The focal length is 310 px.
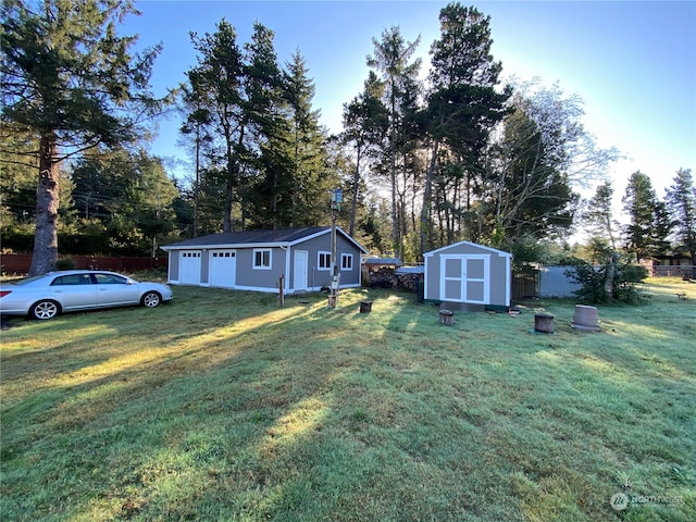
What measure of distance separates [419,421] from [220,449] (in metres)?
1.74

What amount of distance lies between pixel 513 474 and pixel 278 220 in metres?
22.0

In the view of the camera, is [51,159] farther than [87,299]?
Yes

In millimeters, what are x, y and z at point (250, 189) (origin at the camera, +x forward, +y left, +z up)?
(21594, 6843, 5008)

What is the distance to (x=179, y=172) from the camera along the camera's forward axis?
2514 cm

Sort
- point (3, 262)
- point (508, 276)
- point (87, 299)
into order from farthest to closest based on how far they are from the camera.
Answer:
point (3, 262) > point (508, 276) > point (87, 299)

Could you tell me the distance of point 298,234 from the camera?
14.1m

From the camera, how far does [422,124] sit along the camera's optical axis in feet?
62.3

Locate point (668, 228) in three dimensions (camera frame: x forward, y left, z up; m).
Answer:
(34.38, -35.85, 3.59)

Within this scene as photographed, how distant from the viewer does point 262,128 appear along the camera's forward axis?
809 inches

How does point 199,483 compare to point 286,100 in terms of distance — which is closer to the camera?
point 199,483

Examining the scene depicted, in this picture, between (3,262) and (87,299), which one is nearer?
(87,299)

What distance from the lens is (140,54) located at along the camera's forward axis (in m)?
11.8

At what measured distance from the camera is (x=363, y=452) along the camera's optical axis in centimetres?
238

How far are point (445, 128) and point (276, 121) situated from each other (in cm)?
1083

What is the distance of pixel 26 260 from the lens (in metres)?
18.4

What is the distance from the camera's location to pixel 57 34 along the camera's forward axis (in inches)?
407

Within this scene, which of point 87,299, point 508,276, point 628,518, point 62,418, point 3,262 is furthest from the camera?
point 3,262

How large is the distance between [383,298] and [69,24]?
14.9 meters

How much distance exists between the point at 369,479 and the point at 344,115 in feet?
73.6

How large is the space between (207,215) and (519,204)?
24526 millimetres

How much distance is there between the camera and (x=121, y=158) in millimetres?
12742

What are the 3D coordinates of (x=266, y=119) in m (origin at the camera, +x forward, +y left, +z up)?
(20.02, 5.28, 9.25)
